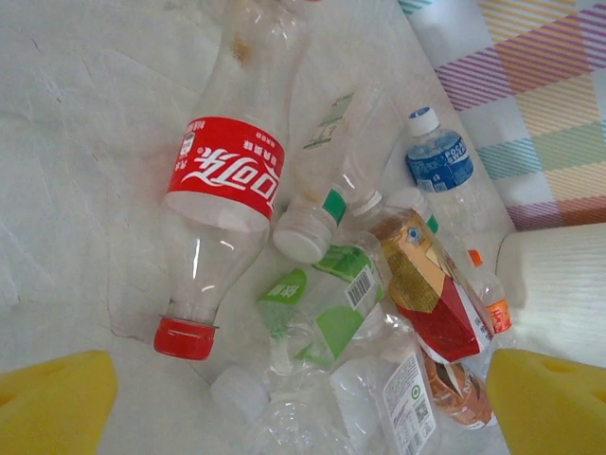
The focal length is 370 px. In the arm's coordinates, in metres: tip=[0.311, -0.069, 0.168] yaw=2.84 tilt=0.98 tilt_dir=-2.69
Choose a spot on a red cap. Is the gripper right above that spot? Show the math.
Red cap: at (182, 338)
Going straight down, the gripper lands at: (89, 325)
Error right in the image ≈ 0.029 m
Error up in the image ≈ -0.006 m
Image right, in the arm's axes = (cos(yaw), sin(yaw)) = (cos(2.84), sin(2.84)) = (-0.955, 0.297)
Image up, in the arm's axes = (-sin(yaw), cos(yaw)) = (-0.297, -0.955)
Move = error right × image right + error up × image up = 0.029 × (-0.955, 0.297) + (-0.006) × (-0.297, -0.955) = (-0.026, 0.014) m
Goal = tip + move = (0.311, -0.069) + (-0.026, 0.014) = (0.285, -0.055) m
Length of the move = √((-0.026)² + 0.014²) = 0.030 m
Lined up (within 0.02 m)? 0.030 ≥ 0.02, so no
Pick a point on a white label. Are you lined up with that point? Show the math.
White label: at (361, 286)
Going straight down, the gripper lands at: (89, 325)
Error right in the image ≈ 0.159 m
Error up in the image ≈ 0.019 m
Image right, in the arm's axes = (cos(yaw), sin(yaw)) = (cos(2.84), sin(2.84)) = (-0.955, 0.297)
Image up, in the arm's axes = (-sin(yaw), cos(yaw)) = (-0.297, -0.955)
Move = error right × image right + error up × image up = 0.159 × (-0.955, 0.297) + 0.019 × (-0.297, -0.955) = (-0.157, 0.029) m
Goal = tip + move = (0.311, -0.069) + (-0.157, 0.029) = (0.154, -0.040) m
Length of the move = √((-0.157)² + 0.029²) = 0.160 m
Lined up (within 0.02 m)? 0.160 ≥ 0.02, so no
